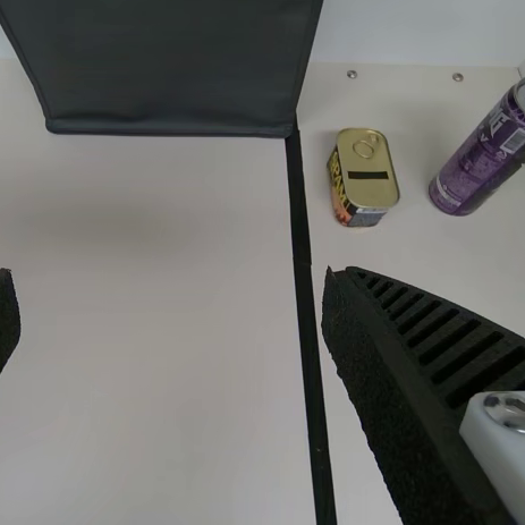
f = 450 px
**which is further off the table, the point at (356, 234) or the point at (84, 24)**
the point at (84, 24)

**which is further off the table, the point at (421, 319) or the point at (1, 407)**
the point at (421, 319)

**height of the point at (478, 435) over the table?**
37 cm

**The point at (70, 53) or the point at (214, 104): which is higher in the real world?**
the point at (70, 53)

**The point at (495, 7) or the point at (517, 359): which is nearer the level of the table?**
the point at (495, 7)

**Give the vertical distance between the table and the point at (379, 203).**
5 cm

